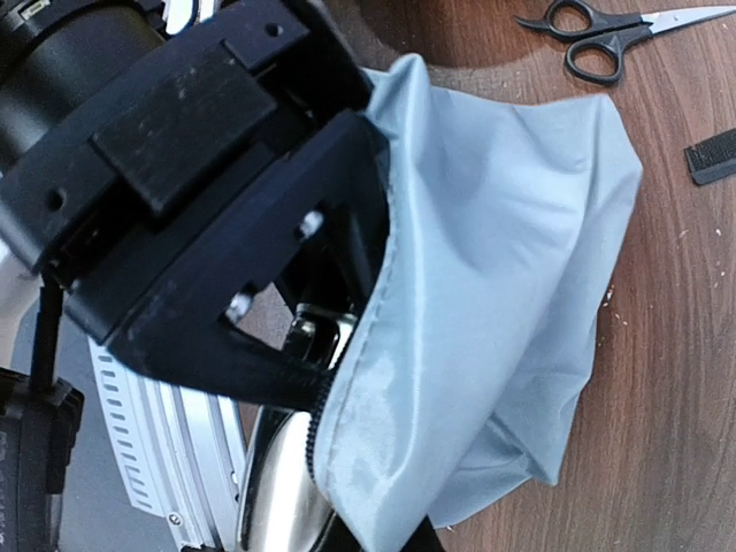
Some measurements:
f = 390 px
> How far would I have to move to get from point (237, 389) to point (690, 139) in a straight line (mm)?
I get 226 millimetres.
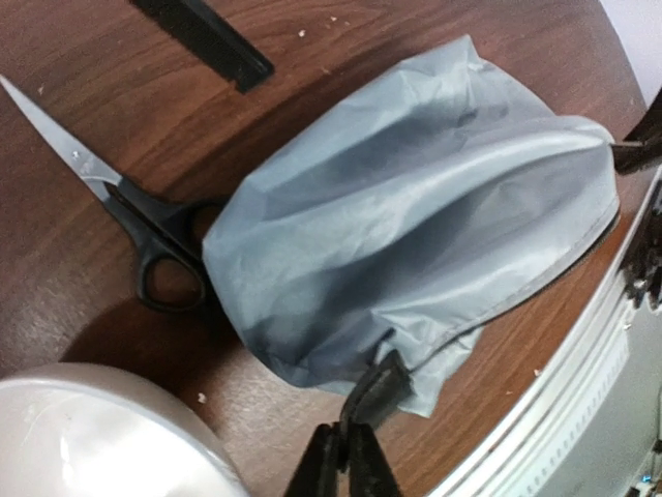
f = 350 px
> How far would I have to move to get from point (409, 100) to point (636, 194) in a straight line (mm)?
I get 346 millimetres.
